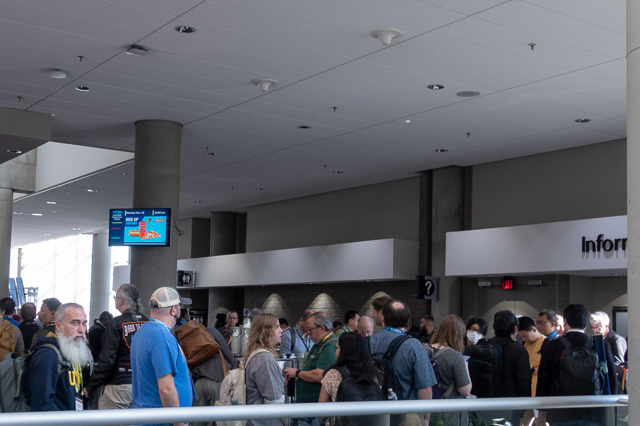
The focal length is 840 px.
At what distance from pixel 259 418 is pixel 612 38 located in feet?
21.4

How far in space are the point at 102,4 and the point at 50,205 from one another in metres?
14.3

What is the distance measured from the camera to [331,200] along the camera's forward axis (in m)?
19.2

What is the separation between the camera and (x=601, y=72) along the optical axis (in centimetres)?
1000

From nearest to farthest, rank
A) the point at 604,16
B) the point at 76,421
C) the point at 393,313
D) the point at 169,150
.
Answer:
the point at 76,421, the point at 393,313, the point at 604,16, the point at 169,150

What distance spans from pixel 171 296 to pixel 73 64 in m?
5.41

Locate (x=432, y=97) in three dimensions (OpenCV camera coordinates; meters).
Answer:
(1.43, -1.48, 11.06)

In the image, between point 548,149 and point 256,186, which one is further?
point 256,186

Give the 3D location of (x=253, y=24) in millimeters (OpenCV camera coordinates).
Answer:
(-666, -1850, 8360)

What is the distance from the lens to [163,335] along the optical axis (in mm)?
4604

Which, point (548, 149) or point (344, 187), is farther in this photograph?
point (344, 187)

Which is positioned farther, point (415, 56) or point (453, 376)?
point (415, 56)

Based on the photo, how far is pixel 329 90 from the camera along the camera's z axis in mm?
10776

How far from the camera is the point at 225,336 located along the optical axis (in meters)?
11.1

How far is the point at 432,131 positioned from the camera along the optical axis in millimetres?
13013

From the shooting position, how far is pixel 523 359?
24.9 feet

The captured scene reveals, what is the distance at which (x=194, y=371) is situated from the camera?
6815 mm

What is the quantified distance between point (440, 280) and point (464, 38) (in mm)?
7381

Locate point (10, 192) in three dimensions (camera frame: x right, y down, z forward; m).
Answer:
(-7.15, -0.47, 18.99)

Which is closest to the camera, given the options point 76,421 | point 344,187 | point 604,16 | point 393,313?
point 76,421

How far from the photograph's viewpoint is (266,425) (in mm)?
3944

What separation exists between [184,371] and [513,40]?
5.69m

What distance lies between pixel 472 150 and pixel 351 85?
4422 mm
